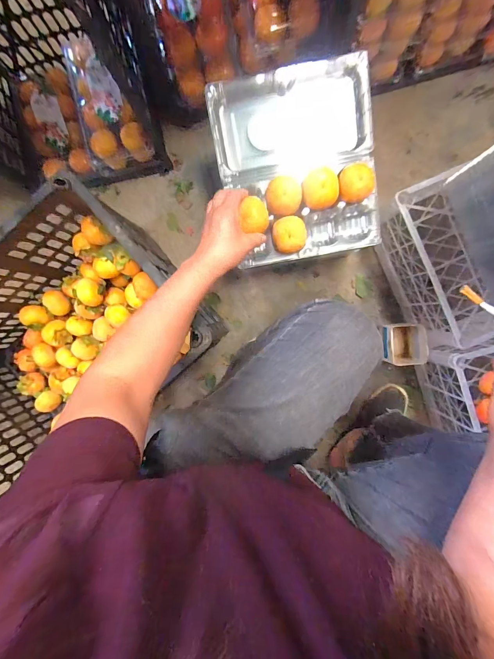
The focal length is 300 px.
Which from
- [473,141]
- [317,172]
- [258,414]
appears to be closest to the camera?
[258,414]

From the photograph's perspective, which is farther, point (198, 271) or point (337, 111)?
point (337, 111)

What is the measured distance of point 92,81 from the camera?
61.4 cm

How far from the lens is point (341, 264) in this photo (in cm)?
70.8

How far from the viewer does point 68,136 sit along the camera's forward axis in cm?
68.3

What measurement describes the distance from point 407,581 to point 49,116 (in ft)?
3.17

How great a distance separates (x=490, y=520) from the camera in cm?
29.6

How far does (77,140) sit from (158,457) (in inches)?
27.89

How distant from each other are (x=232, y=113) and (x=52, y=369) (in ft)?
2.09

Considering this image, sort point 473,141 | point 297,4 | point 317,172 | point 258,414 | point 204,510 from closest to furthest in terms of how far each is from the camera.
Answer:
1. point 204,510
2. point 258,414
3. point 317,172
4. point 297,4
5. point 473,141

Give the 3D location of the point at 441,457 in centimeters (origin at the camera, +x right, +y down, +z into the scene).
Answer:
(25.7, 16.8, 39.7)

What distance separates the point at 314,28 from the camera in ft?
1.83

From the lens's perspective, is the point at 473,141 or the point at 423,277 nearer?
the point at 423,277

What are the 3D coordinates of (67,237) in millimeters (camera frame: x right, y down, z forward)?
(-340, -175, 572)

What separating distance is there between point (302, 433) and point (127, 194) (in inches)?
27.32

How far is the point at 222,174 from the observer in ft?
1.73

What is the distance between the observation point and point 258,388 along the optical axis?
402mm

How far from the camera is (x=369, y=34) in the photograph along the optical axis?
21.88 inches

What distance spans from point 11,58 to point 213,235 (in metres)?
0.70

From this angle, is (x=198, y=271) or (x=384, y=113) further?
(x=384, y=113)

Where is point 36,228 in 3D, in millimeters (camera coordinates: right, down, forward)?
(-354, -170, 508)

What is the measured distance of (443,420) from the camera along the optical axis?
673 mm

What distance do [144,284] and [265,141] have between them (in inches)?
13.09
